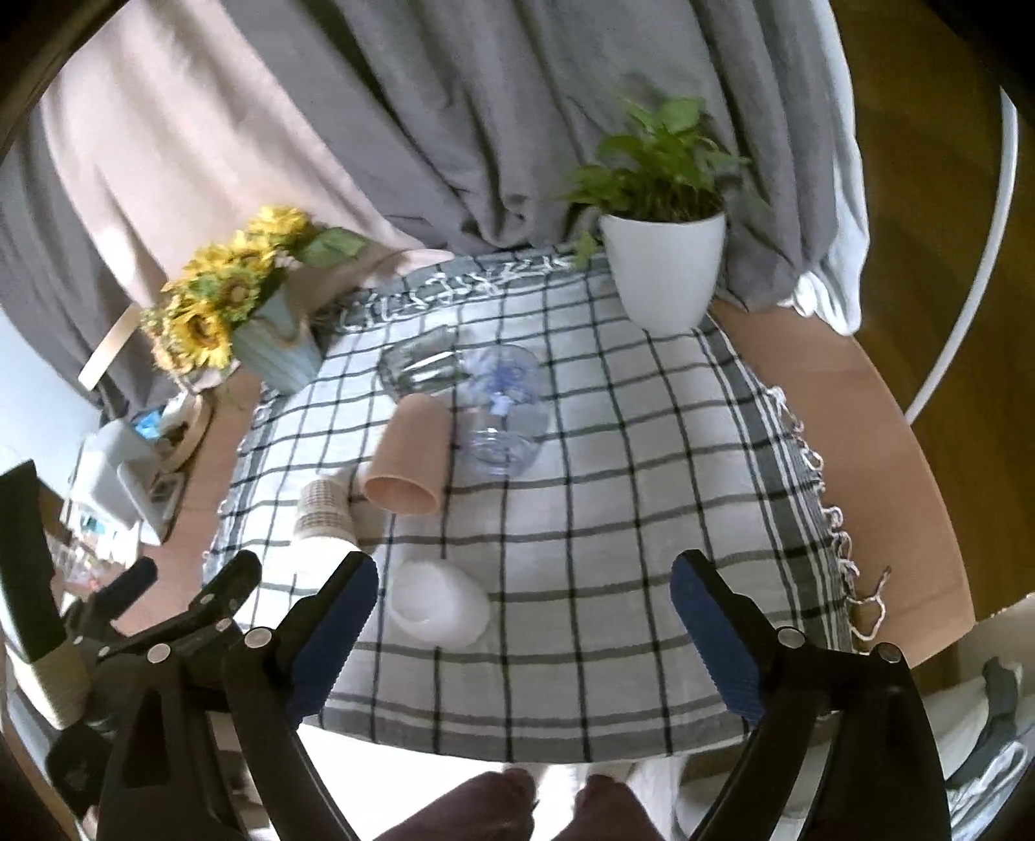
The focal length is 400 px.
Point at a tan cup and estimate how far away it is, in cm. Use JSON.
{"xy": [400, 453], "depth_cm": 34.4}
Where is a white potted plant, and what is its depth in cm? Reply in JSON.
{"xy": [652, 182], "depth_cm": 33.5}
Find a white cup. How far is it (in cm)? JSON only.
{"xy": [436, 603], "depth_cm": 25.3}
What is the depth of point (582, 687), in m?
0.26
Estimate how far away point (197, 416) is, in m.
0.57
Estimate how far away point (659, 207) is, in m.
0.35
